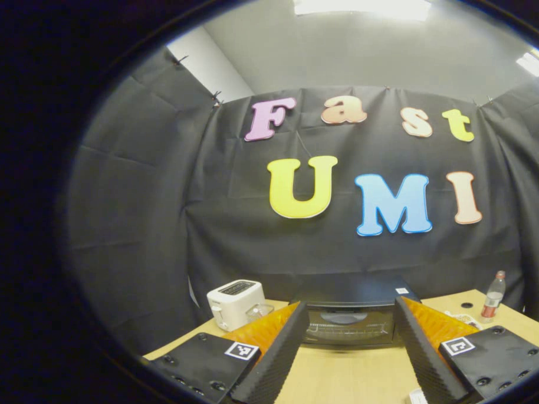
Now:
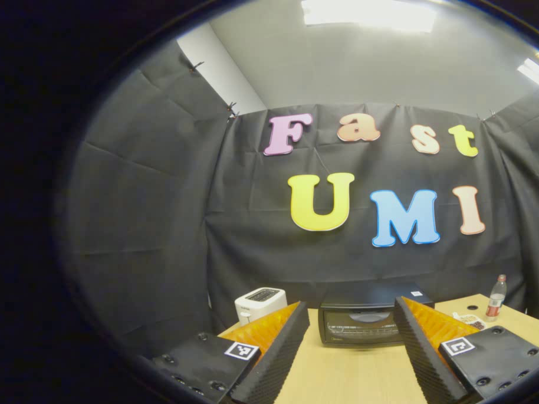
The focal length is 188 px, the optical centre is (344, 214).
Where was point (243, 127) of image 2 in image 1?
[226, 115]
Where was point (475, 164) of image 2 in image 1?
[471, 150]
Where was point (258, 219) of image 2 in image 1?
[236, 208]
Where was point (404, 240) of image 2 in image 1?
[393, 229]
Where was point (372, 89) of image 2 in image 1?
[364, 76]
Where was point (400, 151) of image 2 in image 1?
[388, 134]
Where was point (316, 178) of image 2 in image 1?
[297, 162]
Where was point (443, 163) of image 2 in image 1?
[436, 147]
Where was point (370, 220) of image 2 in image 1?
[355, 207]
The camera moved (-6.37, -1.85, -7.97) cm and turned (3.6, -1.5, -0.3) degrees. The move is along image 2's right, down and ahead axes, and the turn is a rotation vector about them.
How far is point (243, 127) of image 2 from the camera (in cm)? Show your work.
In image 1: (226, 115)
Lens distortion: too large to triangulate
Depth by eye: about 115.5 cm
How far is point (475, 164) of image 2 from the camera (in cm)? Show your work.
In image 1: (471, 150)
Lens distortion: too large to triangulate
Depth by eye: about 104.1 cm
